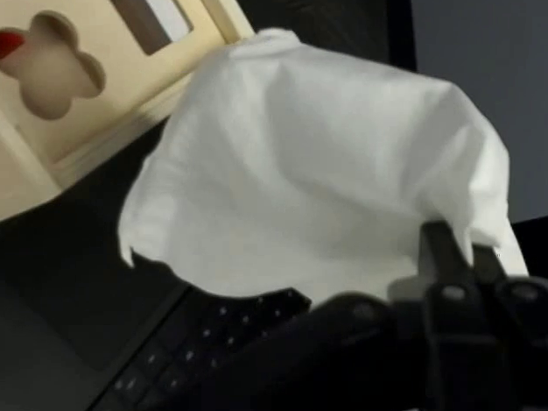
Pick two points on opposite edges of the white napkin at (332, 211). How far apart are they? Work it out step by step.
True size ≈ 6.8 cm
Endpoints: (307, 295), (379, 64)
Size in the image = √((379 - 307)² + (295 - 64)²) = 242 px
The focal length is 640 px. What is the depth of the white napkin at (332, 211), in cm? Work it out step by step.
Distance from the camera = focal length × true size / size in the image = 640 × 6.8 / 242 = 18.0 cm
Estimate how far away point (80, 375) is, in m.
0.353
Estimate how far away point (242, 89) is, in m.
0.170
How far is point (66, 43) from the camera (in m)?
0.266
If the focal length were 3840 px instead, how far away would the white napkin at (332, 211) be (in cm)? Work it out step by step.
Distance from the camera = focal length × true size / size in the image = 3840 × 6.8 / 242 = 107.9 cm
